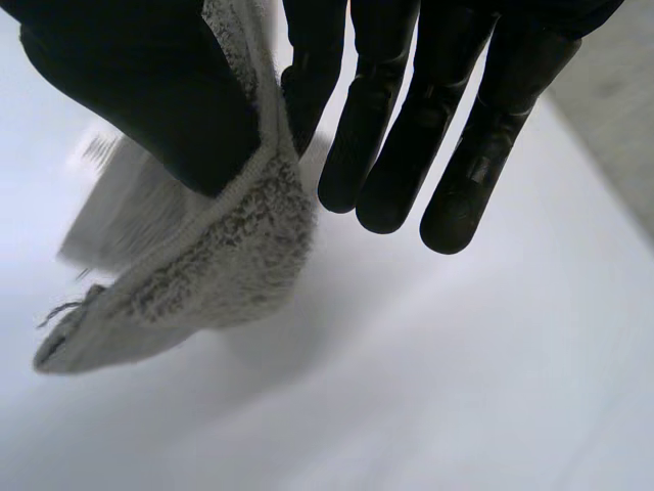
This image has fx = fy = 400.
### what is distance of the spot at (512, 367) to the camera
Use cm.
roughly 40 centimetres

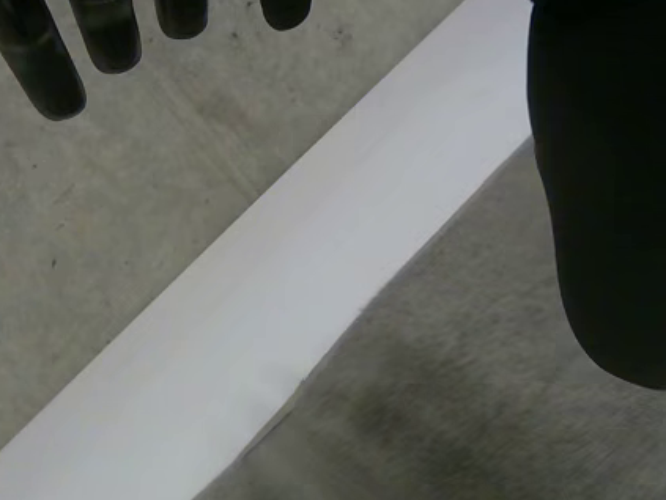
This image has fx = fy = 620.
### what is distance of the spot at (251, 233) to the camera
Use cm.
roughly 64 centimetres

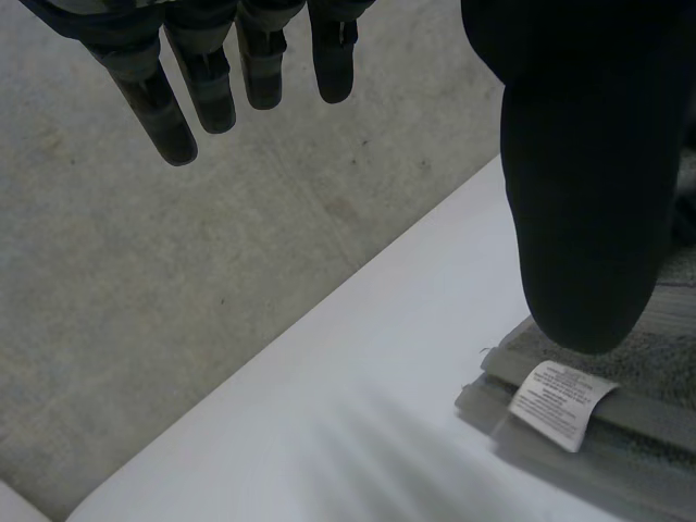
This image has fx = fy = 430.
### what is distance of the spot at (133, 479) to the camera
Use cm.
roughly 56 centimetres

